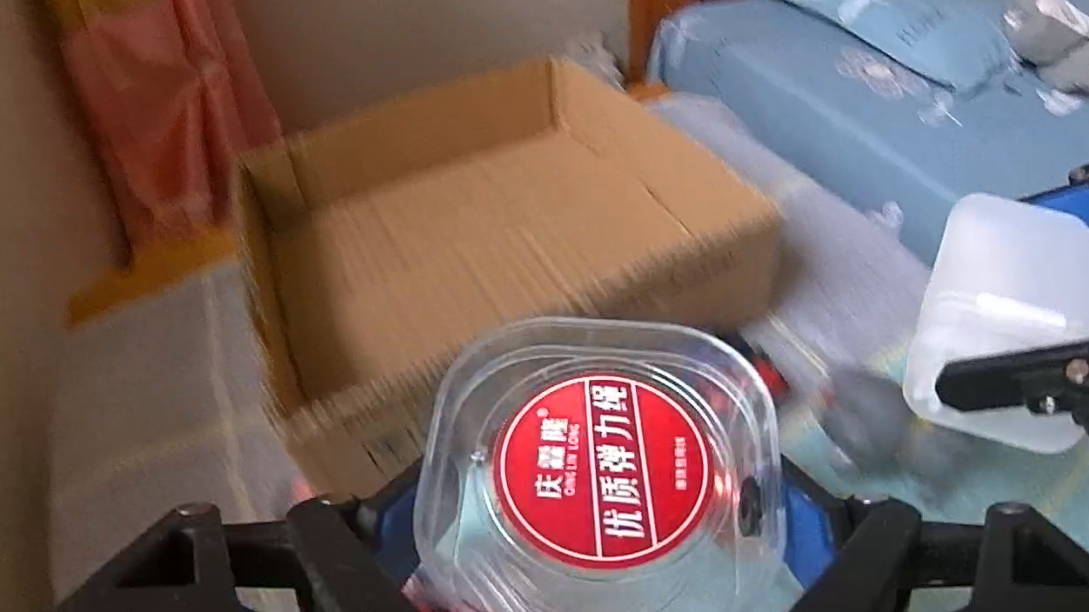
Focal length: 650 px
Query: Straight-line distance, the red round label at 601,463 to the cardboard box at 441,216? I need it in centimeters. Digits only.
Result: 32.6
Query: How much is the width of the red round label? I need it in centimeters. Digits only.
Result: 4.1
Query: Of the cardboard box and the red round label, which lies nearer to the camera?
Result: red round label
